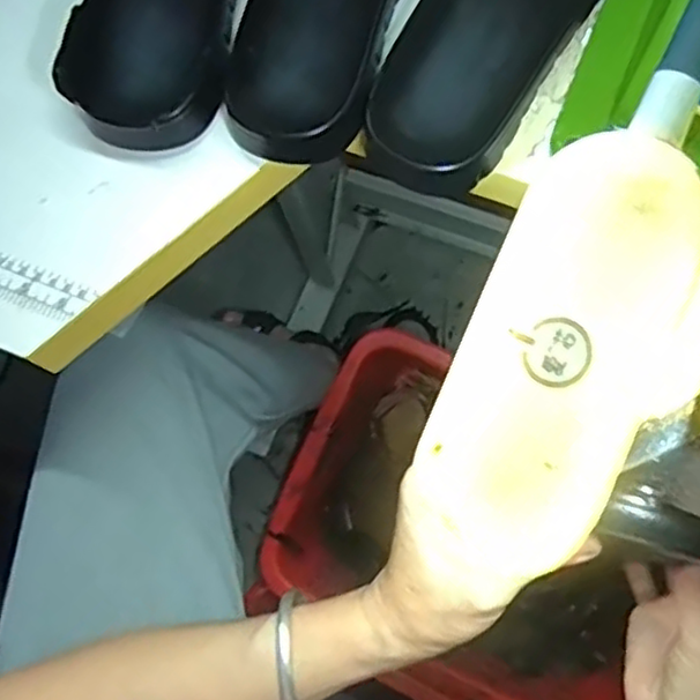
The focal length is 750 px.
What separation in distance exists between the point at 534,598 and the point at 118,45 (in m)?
0.783

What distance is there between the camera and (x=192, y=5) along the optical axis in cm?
47.2

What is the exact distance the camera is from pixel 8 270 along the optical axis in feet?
1.496

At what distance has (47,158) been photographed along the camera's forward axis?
1.539ft

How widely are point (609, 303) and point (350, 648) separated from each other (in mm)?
275

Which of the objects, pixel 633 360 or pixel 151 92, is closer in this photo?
pixel 633 360

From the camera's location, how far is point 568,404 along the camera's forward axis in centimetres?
12.7

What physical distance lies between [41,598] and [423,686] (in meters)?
0.455

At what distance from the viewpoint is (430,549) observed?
32.8 centimetres

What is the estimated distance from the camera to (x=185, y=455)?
1.972 feet

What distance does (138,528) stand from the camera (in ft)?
1.887

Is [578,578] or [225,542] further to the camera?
[578,578]

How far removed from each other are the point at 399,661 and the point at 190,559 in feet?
0.897

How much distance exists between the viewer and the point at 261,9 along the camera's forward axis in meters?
0.467

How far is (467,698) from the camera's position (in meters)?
0.882

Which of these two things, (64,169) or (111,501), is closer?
(64,169)

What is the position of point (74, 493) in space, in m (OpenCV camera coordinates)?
(-0.199, 0.104, 0.573)

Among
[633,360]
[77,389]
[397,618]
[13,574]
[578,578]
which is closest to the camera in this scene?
[633,360]

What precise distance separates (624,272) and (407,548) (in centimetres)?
23.4

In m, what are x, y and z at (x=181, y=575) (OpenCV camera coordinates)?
(-0.123, 0.167, 0.579)

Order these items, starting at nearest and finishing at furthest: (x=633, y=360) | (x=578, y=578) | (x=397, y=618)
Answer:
(x=633, y=360), (x=397, y=618), (x=578, y=578)

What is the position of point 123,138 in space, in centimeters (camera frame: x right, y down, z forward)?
(-13.1, -12.4, 44.5)

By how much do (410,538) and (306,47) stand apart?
0.305 meters
